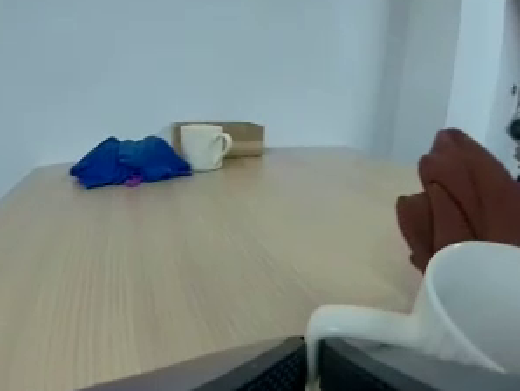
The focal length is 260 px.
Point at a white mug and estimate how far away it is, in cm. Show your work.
Position in the image: (205, 142)
Endpoints: (182, 148), (229, 148)
Span in the image = 229 - 182 = 47 px
True span ~ 9.7 cm
Depth = focal length * true span / span in the image = 260 * 9.7 / 47 = 53.7 cm
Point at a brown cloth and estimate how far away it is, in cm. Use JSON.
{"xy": [468, 201], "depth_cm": 12.2}
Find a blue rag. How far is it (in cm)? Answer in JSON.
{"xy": [150, 157], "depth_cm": 44.9}
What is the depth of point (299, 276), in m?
0.237
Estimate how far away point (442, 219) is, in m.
0.129
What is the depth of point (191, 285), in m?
0.211
